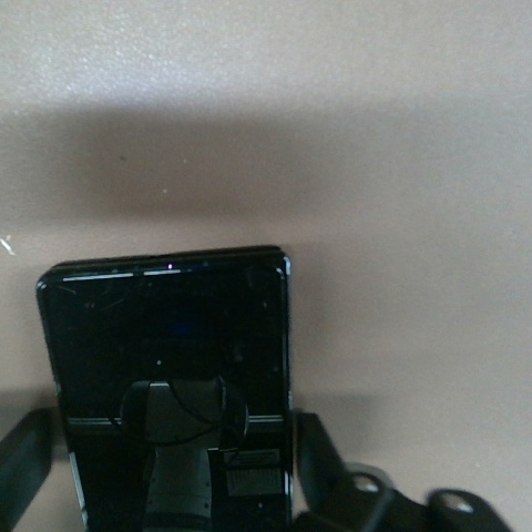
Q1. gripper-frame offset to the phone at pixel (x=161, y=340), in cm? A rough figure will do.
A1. left 0 centimeters, up 4 centimeters, back 3 centimeters

